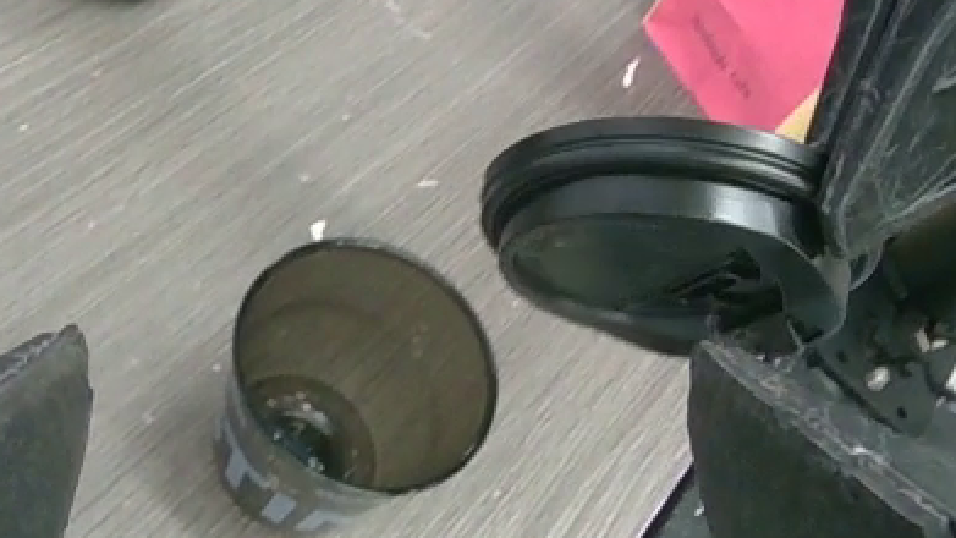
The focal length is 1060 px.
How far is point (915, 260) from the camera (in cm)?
54.8
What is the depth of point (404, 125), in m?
0.519
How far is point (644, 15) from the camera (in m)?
0.634
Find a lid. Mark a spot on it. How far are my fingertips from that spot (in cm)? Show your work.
Where the fingertips would meet: pixel (385, 355), depth ~ 14.9 cm
Lid: pixel (644, 209), depth ~ 20.8 cm
Ahead = object depth - fingertip depth = 20.8 - 14.9 = 5.9 cm
Right of the fingertips ~ 5.0 cm
Down from the fingertips ~ -2.2 cm
Straight-line distance = sqrt(ahead**2 + right**2 + down**2) = sqrt(5.9**2 + 5.0**2 + (-2.2)**2) = 8.0 cm
